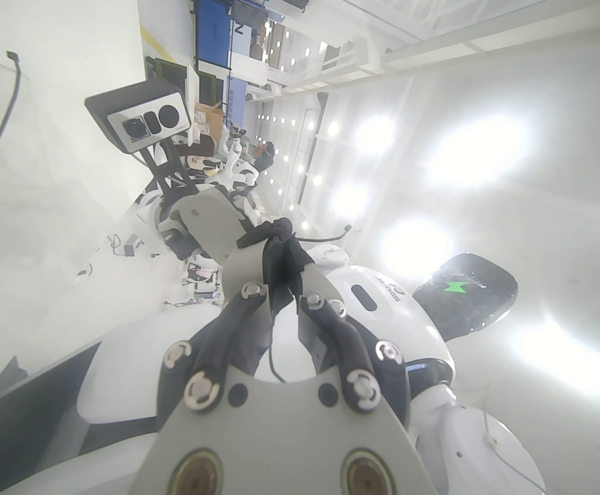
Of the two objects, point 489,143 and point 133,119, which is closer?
point 133,119

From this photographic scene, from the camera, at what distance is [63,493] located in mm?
252

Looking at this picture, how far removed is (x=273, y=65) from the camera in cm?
584.6

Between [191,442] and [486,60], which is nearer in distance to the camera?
[191,442]

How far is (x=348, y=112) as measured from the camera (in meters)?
5.137

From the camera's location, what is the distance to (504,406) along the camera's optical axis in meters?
2.669

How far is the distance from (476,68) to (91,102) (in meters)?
4.941

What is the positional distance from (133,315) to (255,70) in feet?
20.570

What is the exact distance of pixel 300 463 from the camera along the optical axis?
4.9 centimetres

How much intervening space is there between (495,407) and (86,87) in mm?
4531

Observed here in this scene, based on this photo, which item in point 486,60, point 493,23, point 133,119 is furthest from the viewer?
point 486,60

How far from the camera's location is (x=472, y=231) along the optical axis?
318.0cm

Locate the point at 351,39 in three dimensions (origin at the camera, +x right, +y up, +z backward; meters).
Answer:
(1.318, 4.343, -4.394)

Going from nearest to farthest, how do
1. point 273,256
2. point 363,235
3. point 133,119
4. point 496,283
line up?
point 273,256
point 133,119
point 496,283
point 363,235

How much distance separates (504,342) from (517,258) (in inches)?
43.05

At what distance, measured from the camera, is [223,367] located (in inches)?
2.57

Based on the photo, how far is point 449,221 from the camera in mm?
3459

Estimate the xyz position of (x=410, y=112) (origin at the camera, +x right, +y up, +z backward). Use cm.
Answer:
(233.3, 253.8, -399.0)

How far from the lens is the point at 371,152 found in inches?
183.44

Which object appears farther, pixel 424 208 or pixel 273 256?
pixel 424 208

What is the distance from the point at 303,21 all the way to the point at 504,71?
3619 mm

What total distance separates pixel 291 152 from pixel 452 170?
4.681 meters

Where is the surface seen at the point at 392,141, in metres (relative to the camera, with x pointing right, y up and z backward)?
(2.135, 2.134, -4.292)
